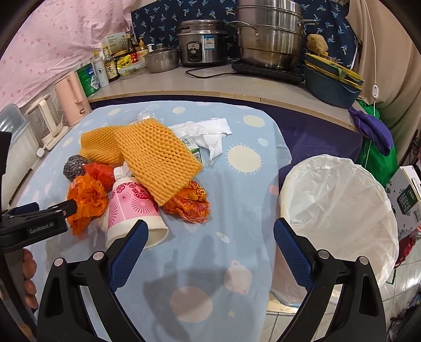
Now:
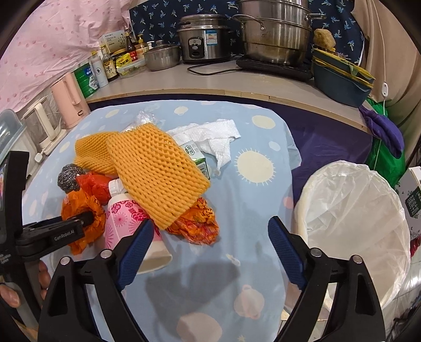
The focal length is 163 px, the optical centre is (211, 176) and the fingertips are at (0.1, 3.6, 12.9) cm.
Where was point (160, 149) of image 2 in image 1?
[161, 139]
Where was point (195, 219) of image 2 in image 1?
[189, 198]
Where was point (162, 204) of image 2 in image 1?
[161, 182]
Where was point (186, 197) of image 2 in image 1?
[182, 176]
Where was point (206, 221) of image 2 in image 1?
[198, 199]
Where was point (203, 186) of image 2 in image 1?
[197, 168]
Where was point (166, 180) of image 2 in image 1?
[165, 164]
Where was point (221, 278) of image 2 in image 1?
[212, 254]
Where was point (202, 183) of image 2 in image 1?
[196, 165]
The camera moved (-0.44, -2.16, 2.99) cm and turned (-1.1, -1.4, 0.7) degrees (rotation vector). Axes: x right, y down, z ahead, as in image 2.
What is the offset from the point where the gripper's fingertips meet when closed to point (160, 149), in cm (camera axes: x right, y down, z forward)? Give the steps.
Match in image 1: (161, 139)
Lens distortion: too large to triangulate
Depth by eye ≈ 17.3 cm
Right of the camera ≈ -5.7 cm
Down from the camera ≈ -3.0 cm
Offset = (right, down, depth) − fingertips = (-5.7, -3.0, 17.3) − (0.1, 3.6, 12.9) = (-5.8, -6.6, 4.4) cm
Between the fingers? no
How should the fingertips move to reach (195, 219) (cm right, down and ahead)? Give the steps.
Match in image 1: (189, 198)
Lens distortion: small
Corrected for the turn = (189, 198) rotated by (1.1, 1.4, -0.7) degrees = (193, 195)
Parallax in y = 195 − 219 = -24 px
Pixels from centre = 195 − 176 = 19 px
Depth = (focal length × move down − pixels from centre × move ahead) / parallax = (163 × (-2.16) − 19 × 2.99) / (-24) = (-352.08 − 56.81) / (-24) = -408.89 / (-24) = 17.0 cm
Right of the camera ≈ -1.8 cm
Down from the camera ≈ 4.6 cm
Offset = (right, down, depth) − fingertips = (-1.8, 4.6, 17.0) − (0.1, 3.6, 12.9) = (-1.9, 1.0, 4.1) cm
Between the fingers? no
